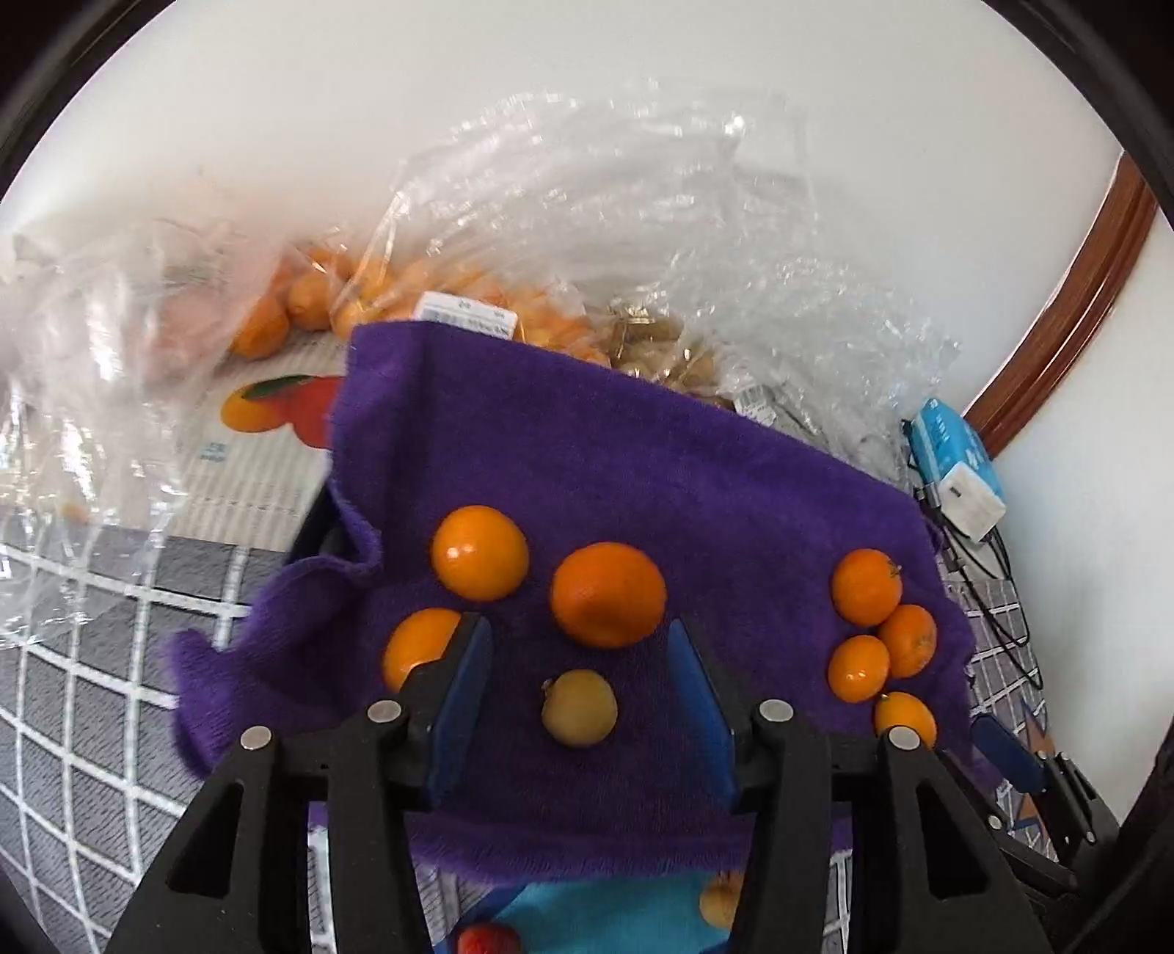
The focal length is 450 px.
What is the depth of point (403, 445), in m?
0.175
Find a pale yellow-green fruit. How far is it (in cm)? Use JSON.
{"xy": [580, 707], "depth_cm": 13.5}
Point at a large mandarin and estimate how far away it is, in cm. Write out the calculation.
Position in the image: (607, 594)
Edges: (550, 587), (666, 603)
Size in the image = sqrt((666 - 550)^2 + (603 - 587)^2) = 117 px
Actual size: about 4.2 cm
Depth = focal length * actual size / size in the image = 450 * 4.2 / 117 = 16.2 cm
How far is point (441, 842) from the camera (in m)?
0.089
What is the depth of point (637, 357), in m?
0.253
